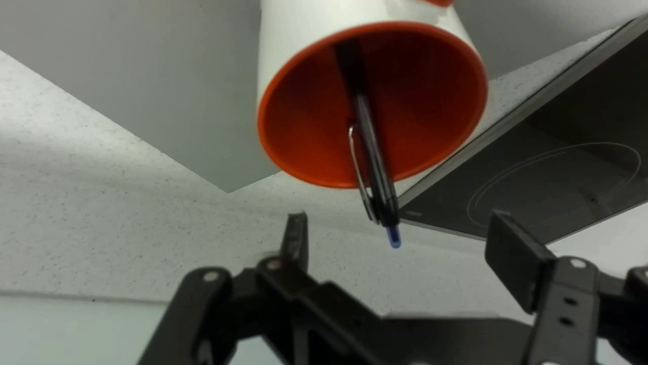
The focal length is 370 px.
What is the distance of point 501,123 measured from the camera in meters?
0.319

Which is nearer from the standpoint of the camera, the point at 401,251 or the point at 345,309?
the point at 345,309

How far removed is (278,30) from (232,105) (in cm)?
13.6

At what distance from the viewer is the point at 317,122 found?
168mm

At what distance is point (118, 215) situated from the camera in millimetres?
343

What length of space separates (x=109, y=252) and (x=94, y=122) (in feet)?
0.377

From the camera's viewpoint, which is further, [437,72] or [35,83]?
[35,83]

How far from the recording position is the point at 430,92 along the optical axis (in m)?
0.153

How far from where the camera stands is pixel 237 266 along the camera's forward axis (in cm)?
37.7

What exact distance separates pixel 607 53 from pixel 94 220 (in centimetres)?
42.9

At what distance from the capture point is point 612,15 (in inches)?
8.60

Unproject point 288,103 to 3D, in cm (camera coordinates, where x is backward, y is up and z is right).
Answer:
(-15.2, 3.3, -1.5)

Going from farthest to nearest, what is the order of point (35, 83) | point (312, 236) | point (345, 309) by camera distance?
point (312, 236), point (35, 83), point (345, 309)

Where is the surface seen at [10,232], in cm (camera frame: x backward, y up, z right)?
(-29.6, -3.9, -25.1)

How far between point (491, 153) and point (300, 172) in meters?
0.258

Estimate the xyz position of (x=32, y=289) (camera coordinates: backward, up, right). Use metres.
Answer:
(-0.285, -0.081, -0.225)

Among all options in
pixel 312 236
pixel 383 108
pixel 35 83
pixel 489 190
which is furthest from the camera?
pixel 312 236

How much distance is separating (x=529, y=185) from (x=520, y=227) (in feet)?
0.979

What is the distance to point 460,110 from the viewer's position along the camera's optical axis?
0.142 metres

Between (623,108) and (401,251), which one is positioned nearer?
(623,108)

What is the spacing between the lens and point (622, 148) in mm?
361

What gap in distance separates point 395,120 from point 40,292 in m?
0.299

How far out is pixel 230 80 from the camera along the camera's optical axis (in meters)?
0.237
